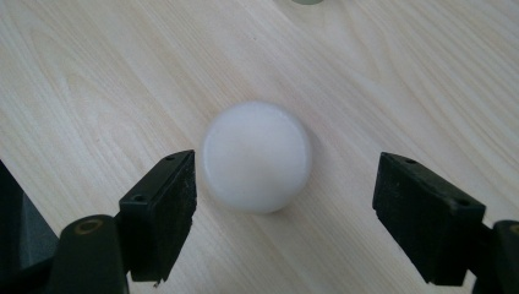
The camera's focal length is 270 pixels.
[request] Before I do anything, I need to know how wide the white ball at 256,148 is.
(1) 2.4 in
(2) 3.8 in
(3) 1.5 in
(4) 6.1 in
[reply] (1) 2.4 in
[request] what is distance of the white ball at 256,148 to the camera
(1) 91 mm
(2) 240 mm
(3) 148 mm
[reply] (3) 148 mm
